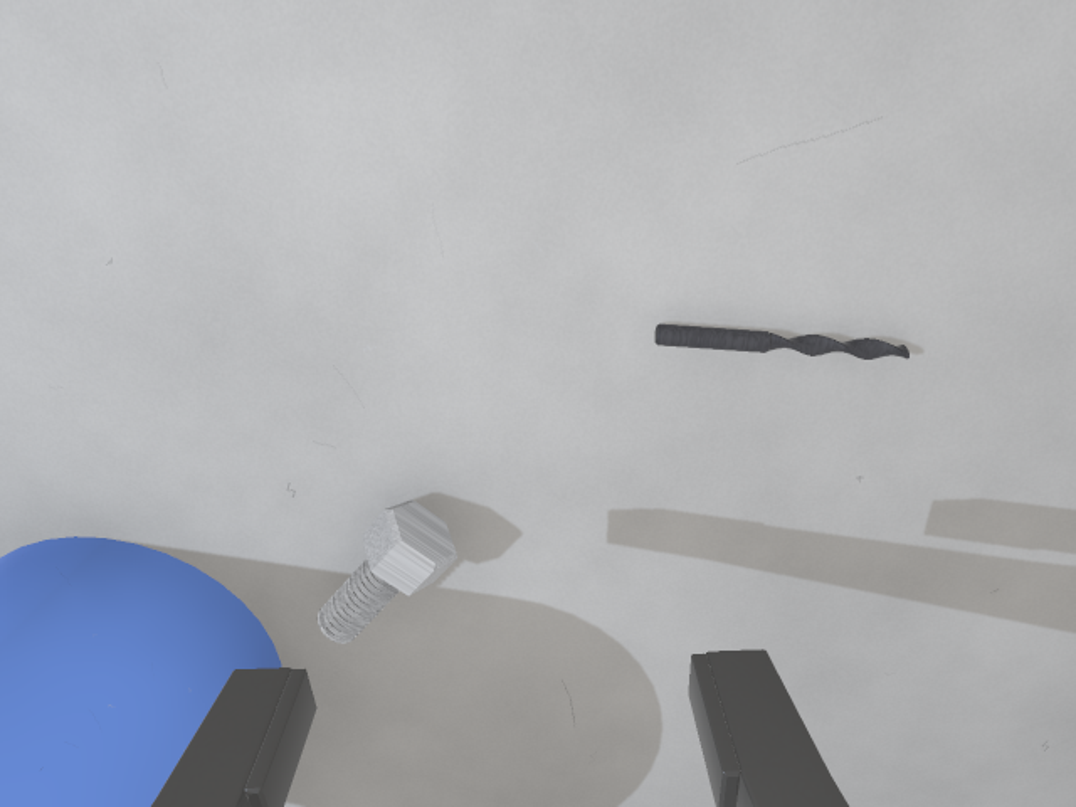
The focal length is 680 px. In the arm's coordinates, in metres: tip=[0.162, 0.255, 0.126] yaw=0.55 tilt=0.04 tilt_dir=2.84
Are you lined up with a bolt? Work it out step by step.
Bolt: at (394, 562)
Where the gripper would land: (518, 488)
Offset right in the image ≈ -0.028 m
Offset up in the image ≈ -0.007 m
Image right, in the arm's axes = (cos(yaw), sin(yaw)) = (cos(0.55), sin(0.55)) = (0.853, 0.523)
Image up, in the arm's axes = (-sin(yaw), cos(yaw)) = (-0.523, 0.853)
Move = offset right · image right + offset up · image up = -0.028 · (0.853, 0.523) + (-0.007) · (-0.523, 0.853) = (-0.020, -0.021) m
New position = tip + move = (0.162, 0.255) + (-0.020, -0.021) = (0.142, 0.234) m
Length of the move = √((-0.020)² + (-0.021)²) = 0.029 m
Lined up (within 0.02 m)? 0.029 ≥ 0.02, so no
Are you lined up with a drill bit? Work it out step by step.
Drill bit: at (770, 342)
Where the gripper would land: (518, 488)
Offset right in the image ≈ 0.057 m
Offset up in the image ≈ 0.038 m
Image right, in the arm's axes = (cos(yaw), sin(yaw)) = (cos(0.55), sin(0.55)) = (0.853, 0.523)
Image up, in the arm's axes = (-sin(yaw), cos(yaw)) = (-0.523, 0.853)
Move = offset right · image right + offset up · image up = 0.057 · (0.853, 0.523) + 0.038 · (-0.523, 0.853) = (0.029, 0.062) m
New position = tip + move = (0.162, 0.255) + (0.029, 0.062) = (0.191, 0.317) m
Length of the move = √(0.029² + 0.062²) = 0.068 m
Lined up (within 0.02 m)? 0.068 ≥ 0.02, so no
